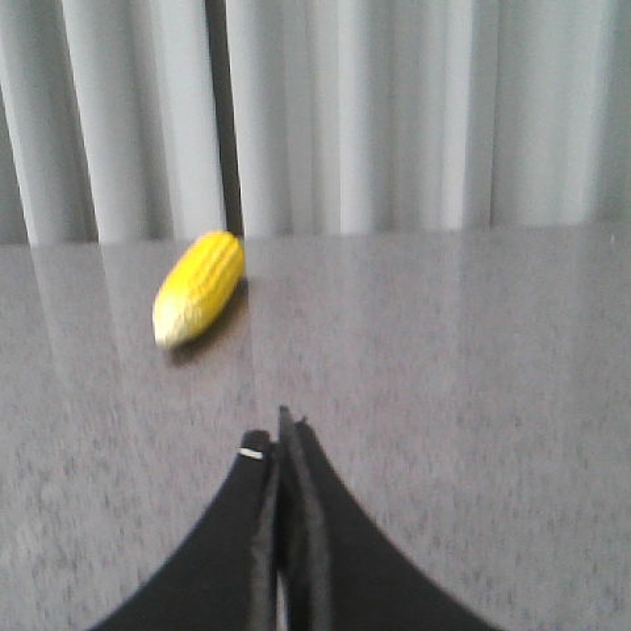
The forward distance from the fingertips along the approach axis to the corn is 13 inches.
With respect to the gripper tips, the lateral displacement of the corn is 2 inches to the left.
